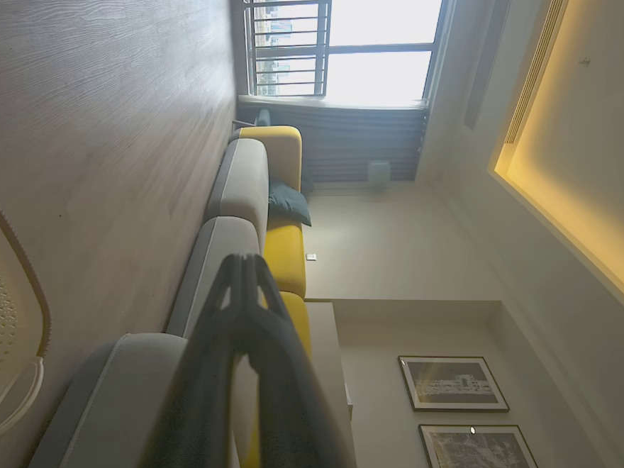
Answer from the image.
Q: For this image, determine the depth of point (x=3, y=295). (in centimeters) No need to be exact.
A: 42 cm
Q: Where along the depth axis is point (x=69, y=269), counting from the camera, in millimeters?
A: 707 mm
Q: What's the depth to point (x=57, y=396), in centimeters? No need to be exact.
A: 67 cm
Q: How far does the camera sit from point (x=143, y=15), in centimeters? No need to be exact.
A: 109 cm
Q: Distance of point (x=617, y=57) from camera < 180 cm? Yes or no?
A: no
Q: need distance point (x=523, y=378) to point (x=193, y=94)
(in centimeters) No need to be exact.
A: 269 cm
